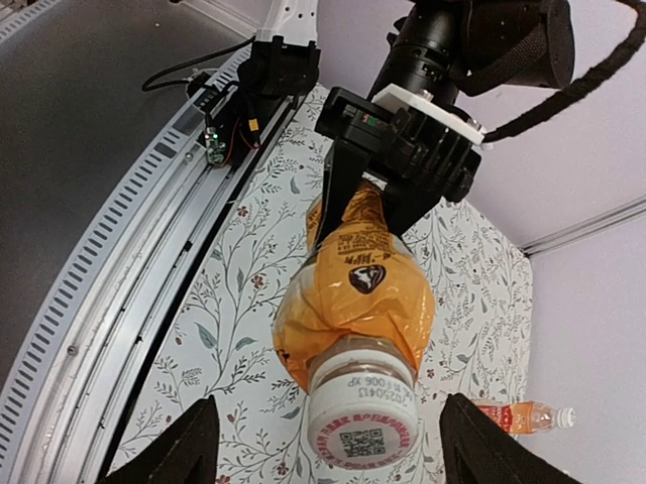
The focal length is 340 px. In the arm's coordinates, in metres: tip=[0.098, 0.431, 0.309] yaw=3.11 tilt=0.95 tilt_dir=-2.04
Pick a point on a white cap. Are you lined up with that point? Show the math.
White cap: pixel (361, 426)
Spot straight below the gripper: (329, 416)
Error right in the picture ≈ -0.005 m (as if seen from straight overhead; perspective puts the point's pixel right of the landing spot)
Error up in the picture ≈ 0.000 m
Picture right, in the arm's axes = (cos(yaw), sin(yaw)) = (cos(3.11), sin(3.11)) = (-1.000, 0.032)
Picture up, in the arm's axes = (-sin(yaw), cos(yaw)) = (-0.032, -1.000)
Move = error right × picture right + error up × picture up = -0.005 × (-1.000, 0.032) + 0.000 × (-0.032, -1.000) = (0.005, 0.000) m
New position = tip + move = (0.098, 0.431) + (0.005, 0.000) = (0.103, 0.431) m
Distance to move = √(0.005² + 0.000²) = 0.005 m
Lined up (within 0.02 m)? 0.005 < 0.02, so yes
